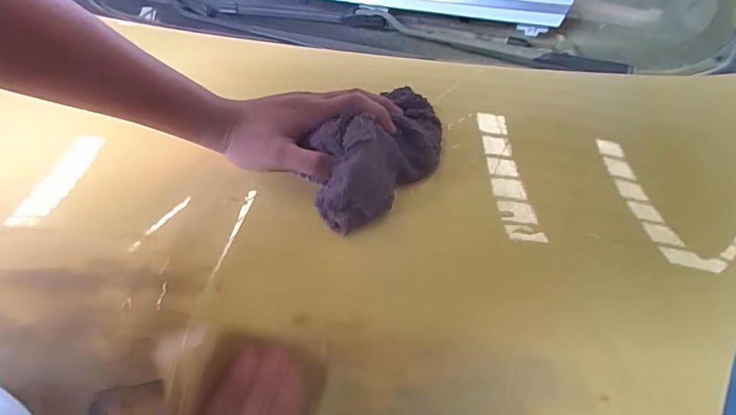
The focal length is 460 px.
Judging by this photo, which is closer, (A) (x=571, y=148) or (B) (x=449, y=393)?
(B) (x=449, y=393)

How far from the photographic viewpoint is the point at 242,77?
660mm

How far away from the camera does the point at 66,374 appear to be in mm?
332

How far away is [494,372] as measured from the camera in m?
0.334

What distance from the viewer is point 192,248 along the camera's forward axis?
0.365 metres

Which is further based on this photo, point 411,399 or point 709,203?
point 709,203

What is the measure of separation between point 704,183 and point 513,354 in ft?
1.255

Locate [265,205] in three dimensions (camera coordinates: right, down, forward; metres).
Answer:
(-0.087, -0.002, 0.393)

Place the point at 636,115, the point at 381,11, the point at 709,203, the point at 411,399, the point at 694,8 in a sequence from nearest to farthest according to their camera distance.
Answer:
the point at 411,399 < the point at 709,203 < the point at 636,115 < the point at 381,11 < the point at 694,8

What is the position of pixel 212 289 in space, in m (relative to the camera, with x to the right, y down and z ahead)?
(-0.116, 0.061, 0.343)

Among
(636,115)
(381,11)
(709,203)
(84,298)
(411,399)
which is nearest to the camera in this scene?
(411,399)

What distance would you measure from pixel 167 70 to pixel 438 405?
1.113ft

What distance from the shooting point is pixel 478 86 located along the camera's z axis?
587 mm

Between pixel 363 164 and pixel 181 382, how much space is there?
21.1 centimetres

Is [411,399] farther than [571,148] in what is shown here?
No

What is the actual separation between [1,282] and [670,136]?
0.727 metres

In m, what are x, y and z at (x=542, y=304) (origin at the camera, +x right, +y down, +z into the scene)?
(0.147, 0.082, 0.387)

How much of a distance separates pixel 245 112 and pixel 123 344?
0.213m

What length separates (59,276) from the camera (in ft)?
1.227

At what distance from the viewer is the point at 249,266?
35.6 cm

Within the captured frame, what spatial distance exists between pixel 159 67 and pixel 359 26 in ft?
1.421

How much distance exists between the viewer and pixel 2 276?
0.378 m

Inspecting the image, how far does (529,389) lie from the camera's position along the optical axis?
1.078 ft
